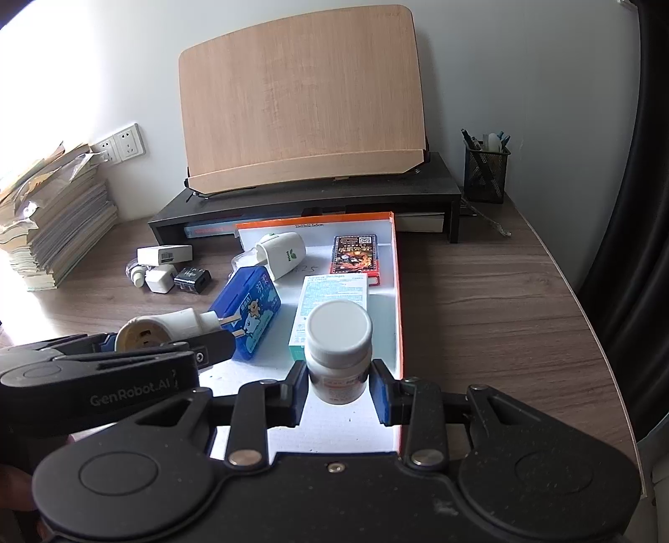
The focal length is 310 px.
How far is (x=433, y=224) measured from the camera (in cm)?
42.3

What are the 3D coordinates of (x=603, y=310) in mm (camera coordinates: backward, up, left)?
(-564, -43, -666)

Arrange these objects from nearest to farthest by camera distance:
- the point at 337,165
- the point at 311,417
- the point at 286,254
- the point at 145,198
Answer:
the point at 311,417 < the point at 286,254 < the point at 337,165 < the point at 145,198

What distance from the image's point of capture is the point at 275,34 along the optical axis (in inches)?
13.53

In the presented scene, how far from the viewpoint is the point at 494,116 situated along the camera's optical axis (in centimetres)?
45.5

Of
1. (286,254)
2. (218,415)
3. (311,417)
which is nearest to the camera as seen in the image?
(218,415)

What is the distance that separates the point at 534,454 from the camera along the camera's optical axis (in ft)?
0.164

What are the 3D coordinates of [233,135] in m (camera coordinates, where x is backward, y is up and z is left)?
(-0.429, 0.250, 0.163)

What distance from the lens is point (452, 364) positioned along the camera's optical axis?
0.270 meters

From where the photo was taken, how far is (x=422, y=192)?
0.375 metres

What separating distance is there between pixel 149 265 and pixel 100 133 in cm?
49.5

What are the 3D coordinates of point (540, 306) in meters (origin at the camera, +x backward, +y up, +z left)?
(-0.302, -0.015, -0.234)

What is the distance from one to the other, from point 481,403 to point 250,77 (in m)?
0.503

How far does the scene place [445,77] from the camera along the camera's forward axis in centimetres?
42.8

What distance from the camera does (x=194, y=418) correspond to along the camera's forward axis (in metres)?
0.071

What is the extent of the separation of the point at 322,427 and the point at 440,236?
1.022 feet

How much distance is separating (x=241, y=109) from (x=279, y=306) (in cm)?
31.5

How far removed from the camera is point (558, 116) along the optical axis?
417mm

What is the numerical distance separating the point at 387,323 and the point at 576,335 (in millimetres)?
215

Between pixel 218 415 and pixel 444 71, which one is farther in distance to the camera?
pixel 444 71

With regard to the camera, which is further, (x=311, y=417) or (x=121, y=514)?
(x=311, y=417)

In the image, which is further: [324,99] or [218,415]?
[324,99]

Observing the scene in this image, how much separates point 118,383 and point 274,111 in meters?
0.442
